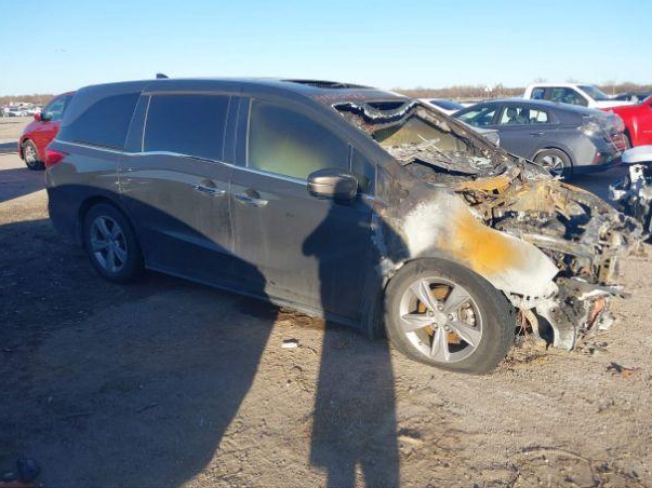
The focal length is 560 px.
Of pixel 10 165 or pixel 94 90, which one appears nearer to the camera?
pixel 94 90

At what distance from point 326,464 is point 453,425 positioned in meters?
0.78

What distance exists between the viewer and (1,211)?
349 inches

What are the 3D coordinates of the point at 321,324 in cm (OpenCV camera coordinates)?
(-3, 65, 450)

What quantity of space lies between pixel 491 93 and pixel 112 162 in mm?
50291

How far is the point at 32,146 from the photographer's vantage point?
532 inches

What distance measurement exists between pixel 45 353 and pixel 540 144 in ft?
28.8

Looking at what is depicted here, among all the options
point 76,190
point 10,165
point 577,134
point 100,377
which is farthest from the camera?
point 10,165

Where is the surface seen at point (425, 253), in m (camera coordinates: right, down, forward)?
(0.65, 0.06, 3.60)

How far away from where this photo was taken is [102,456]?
9.56 feet

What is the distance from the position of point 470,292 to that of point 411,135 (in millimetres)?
1824

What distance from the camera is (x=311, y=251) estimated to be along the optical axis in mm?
3984

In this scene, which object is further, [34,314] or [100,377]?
[34,314]

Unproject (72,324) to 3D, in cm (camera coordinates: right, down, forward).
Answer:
(-206, 65, 454)

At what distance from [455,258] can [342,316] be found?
3.18 ft

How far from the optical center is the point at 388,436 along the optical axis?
3023mm

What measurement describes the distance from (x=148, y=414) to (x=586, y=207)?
11.9 ft

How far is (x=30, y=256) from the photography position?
6.35 m

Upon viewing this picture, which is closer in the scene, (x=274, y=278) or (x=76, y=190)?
(x=274, y=278)

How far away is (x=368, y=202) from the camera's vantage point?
3.76m

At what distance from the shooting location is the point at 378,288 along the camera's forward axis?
3.80 m

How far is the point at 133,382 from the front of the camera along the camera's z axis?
11.9 feet

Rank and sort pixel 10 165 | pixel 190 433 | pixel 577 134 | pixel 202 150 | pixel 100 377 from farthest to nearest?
pixel 10 165, pixel 577 134, pixel 202 150, pixel 100 377, pixel 190 433
